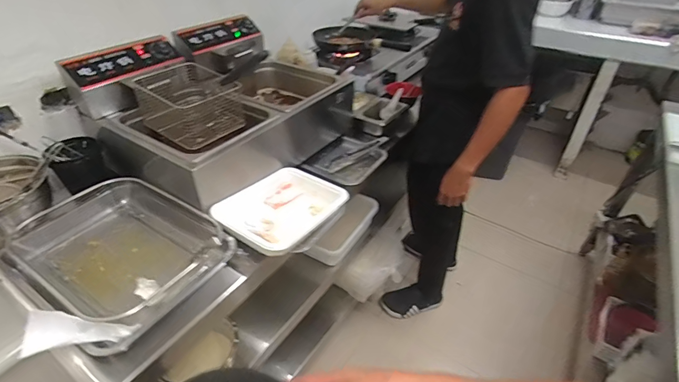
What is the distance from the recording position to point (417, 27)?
5.215ft

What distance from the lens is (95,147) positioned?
0.882 m

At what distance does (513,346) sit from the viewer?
1.690 metres

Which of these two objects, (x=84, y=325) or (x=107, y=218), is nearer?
(x=84, y=325)

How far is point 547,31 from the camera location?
194.8cm

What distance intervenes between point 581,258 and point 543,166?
2.195 ft

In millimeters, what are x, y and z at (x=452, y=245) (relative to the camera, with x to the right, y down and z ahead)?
(431, 209, 1422)

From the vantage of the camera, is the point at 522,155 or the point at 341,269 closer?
the point at 341,269

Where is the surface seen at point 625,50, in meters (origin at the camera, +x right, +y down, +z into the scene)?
(1.372, -0.673, 1.797)

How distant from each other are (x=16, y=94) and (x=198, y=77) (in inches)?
15.81

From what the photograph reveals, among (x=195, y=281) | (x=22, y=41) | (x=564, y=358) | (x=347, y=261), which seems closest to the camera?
(x=195, y=281)

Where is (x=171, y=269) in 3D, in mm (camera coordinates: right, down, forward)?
(-329, 153, 712)

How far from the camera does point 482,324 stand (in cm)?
171.5

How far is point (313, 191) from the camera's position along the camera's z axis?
0.870 meters

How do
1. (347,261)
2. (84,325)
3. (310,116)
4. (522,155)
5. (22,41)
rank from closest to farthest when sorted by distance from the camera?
(84,325) → (22,41) → (310,116) → (347,261) → (522,155)

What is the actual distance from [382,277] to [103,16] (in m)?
1.158

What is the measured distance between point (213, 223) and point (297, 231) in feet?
0.593

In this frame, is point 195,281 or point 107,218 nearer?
point 195,281

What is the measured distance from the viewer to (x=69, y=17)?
879 mm

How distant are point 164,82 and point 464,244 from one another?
57.34 inches

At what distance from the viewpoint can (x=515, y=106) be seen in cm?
91.1

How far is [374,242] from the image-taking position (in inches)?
52.70

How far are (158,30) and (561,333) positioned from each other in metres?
1.927
